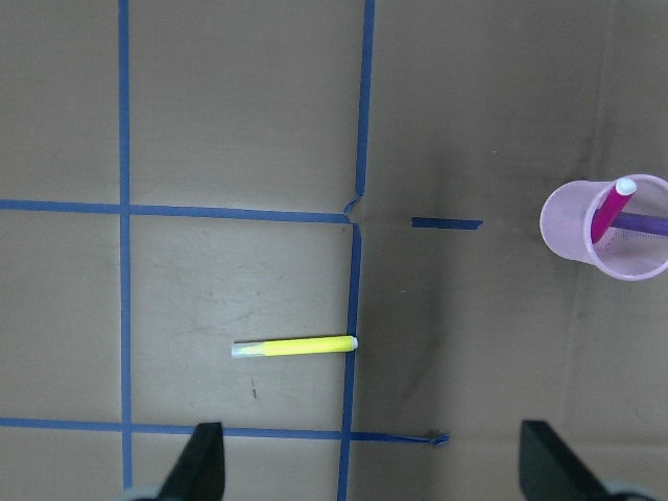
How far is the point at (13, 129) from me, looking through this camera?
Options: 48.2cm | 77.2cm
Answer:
48.2cm
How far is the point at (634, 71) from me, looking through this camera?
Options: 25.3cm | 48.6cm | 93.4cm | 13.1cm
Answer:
48.6cm
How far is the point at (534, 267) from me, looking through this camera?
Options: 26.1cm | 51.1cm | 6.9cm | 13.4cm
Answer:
51.1cm
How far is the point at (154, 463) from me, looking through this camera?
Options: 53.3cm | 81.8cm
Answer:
53.3cm
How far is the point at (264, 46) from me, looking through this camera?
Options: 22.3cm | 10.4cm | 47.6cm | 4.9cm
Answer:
47.6cm
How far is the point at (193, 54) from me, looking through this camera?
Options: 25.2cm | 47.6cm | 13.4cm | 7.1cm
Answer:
47.6cm
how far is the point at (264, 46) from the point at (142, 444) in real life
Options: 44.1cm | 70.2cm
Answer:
44.1cm
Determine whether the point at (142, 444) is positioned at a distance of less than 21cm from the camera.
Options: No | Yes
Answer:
No
